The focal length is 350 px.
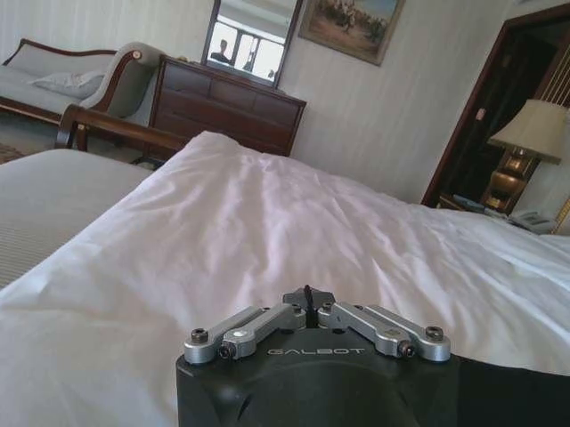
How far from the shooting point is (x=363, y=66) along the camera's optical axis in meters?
3.195

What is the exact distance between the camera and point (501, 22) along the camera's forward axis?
316.4cm

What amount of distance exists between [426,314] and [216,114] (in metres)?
2.534

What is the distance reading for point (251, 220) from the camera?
67.6 cm

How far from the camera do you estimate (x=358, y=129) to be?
133.48 inches

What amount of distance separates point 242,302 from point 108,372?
18.5 centimetres

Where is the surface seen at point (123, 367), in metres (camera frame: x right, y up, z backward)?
(-0.128, -0.117, -0.274)

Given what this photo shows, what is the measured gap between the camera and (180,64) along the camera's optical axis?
2.621 meters

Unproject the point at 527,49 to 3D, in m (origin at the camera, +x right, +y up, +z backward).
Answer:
(2.119, 1.489, -3.067)

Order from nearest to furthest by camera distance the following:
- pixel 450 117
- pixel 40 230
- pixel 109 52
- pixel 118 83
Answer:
pixel 40 230 → pixel 118 83 → pixel 109 52 → pixel 450 117

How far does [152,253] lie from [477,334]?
1.640ft

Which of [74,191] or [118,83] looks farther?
[118,83]

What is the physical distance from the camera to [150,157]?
2.859 m

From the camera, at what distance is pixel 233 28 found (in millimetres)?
2972

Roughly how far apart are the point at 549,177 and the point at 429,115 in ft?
4.522

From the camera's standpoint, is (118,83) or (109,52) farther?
(109,52)

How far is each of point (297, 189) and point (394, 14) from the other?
2808 mm

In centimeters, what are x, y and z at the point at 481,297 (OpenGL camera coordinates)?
(37.9, -15.4, -68.0)

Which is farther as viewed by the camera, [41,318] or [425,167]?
[425,167]

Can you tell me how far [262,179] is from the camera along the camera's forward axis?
1033mm

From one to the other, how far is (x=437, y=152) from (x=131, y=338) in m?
3.703

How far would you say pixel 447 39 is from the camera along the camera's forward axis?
3.174 m

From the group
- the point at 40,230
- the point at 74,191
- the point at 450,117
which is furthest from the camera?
the point at 450,117
